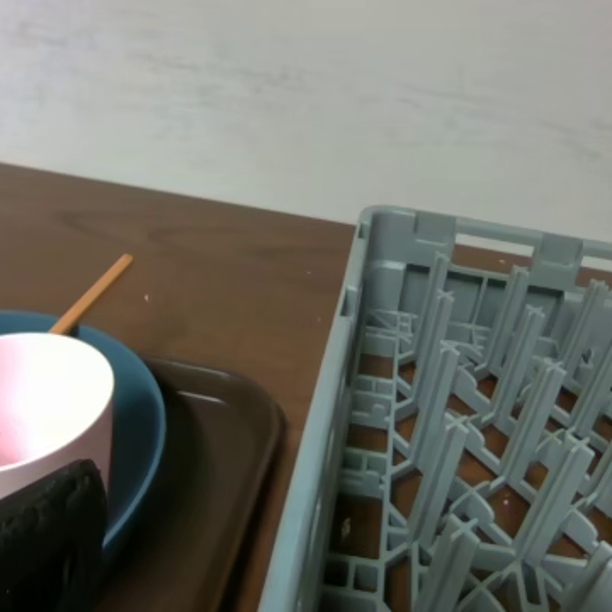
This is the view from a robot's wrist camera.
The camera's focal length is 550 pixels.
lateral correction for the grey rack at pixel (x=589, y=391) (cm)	right 13.9
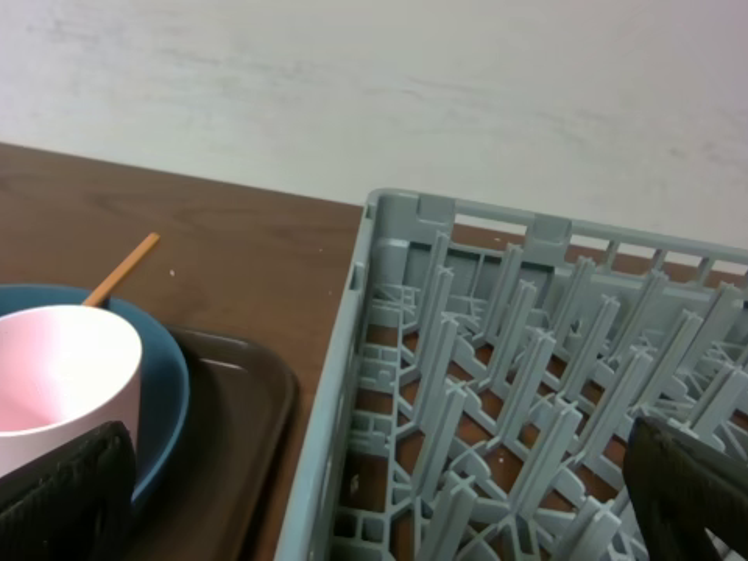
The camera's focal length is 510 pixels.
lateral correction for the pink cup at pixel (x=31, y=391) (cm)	left 16.0
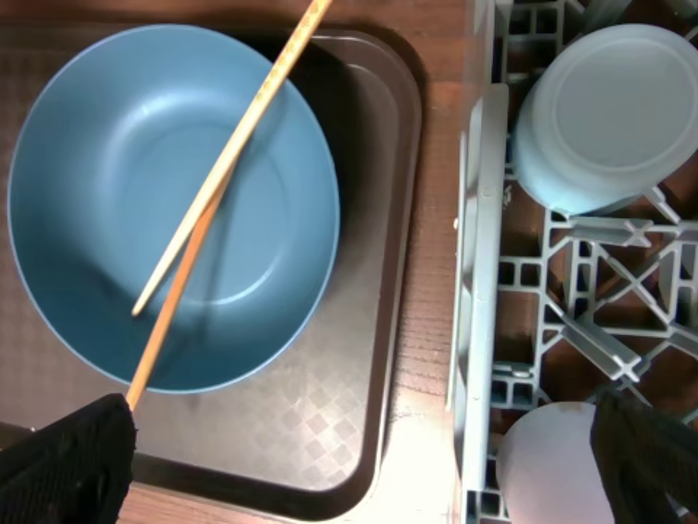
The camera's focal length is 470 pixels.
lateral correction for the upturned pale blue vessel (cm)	right 8.9
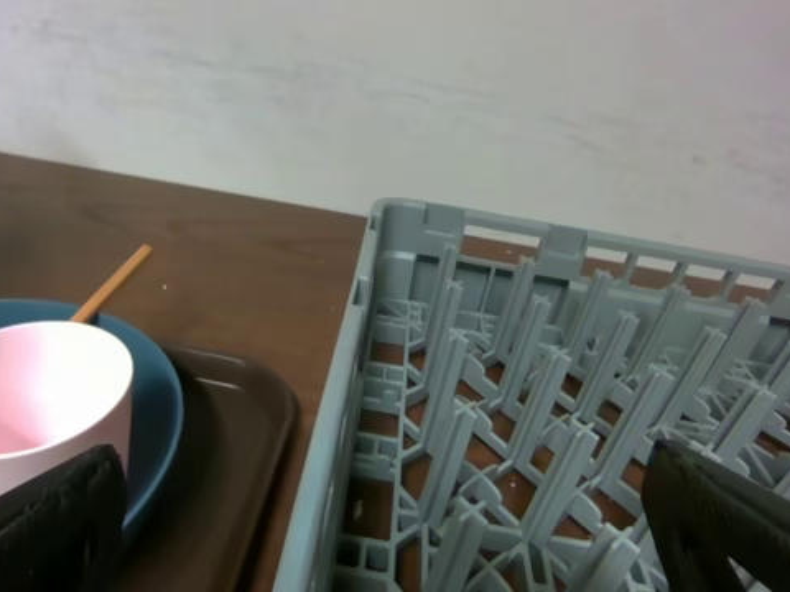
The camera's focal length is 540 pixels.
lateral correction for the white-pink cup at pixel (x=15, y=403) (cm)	left 16.0
